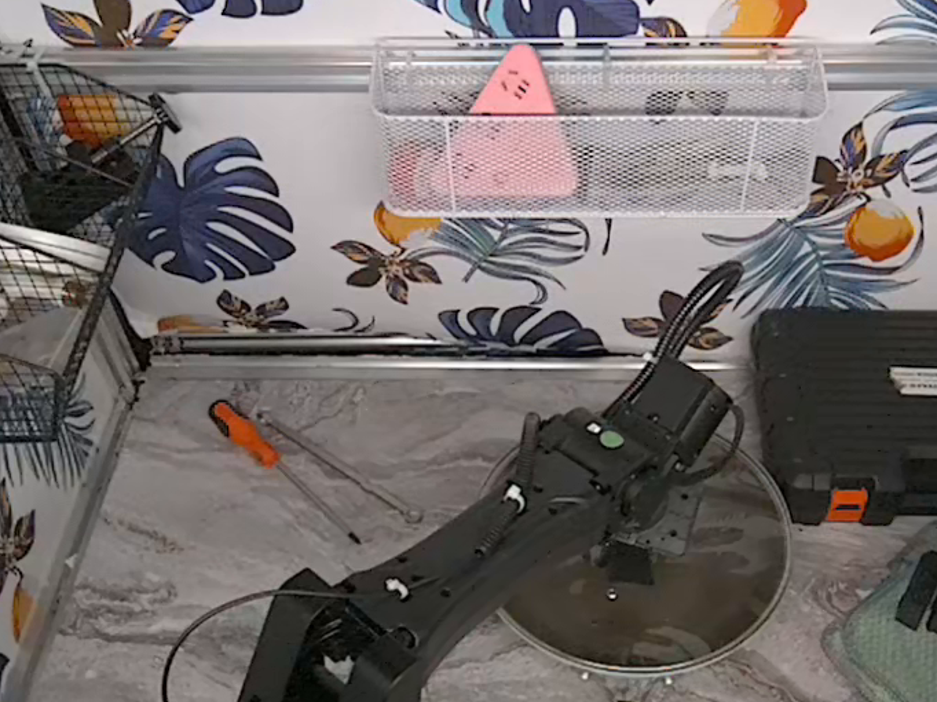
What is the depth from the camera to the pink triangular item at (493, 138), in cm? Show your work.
Real size ~ 10.7 cm
Edges: (493, 75), (493, 200)
Apparent size = 200 - 75 = 125 px
Focal length ~ 1030 px
Depth = focal length * real size / apparent size = 1030 * 10.7 / 125 = 88.2 cm
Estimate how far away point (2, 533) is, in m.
1.02
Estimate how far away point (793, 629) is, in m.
1.01
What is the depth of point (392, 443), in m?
1.16
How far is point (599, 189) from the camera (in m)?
0.92
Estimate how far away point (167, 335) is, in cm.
131.8
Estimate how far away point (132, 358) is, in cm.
124.8
